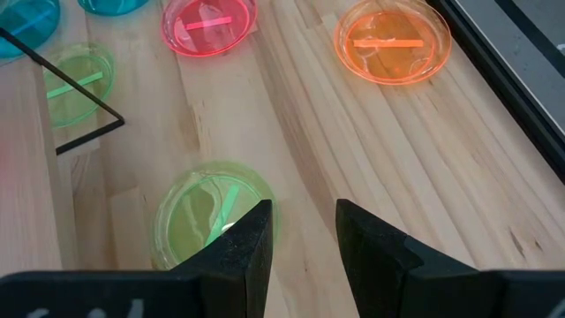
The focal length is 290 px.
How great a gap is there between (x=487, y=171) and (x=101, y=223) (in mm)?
483

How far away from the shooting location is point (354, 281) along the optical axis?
87 millimetres

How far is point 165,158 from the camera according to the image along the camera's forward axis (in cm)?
38.9

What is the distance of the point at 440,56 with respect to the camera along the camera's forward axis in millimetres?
397

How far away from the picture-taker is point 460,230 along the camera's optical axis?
1.050 feet

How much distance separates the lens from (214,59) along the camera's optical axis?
0.438 m

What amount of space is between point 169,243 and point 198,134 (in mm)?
146

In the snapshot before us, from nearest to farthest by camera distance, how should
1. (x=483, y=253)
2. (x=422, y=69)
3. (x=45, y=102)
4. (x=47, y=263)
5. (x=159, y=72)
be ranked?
(x=47, y=263)
(x=45, y=102)
(x=483, y=253)
(x=422, y=69)
(x=159, y=72)

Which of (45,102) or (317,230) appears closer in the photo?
(45,102)

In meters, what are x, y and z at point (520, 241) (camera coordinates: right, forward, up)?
(0.262, 0.310, -0.087)

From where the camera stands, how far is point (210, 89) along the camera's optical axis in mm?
420

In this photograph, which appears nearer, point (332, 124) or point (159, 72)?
point (332, 124)

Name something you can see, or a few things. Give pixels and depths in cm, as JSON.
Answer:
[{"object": "green plate", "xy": [207, 216], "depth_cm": 35.5}]

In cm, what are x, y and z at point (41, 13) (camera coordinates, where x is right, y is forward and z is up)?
(-42.8, 51.2, 26.6)

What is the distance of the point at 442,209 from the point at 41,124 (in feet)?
1.353

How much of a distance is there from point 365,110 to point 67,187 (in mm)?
418

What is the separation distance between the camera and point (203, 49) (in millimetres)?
445

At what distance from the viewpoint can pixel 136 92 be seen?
0.433m
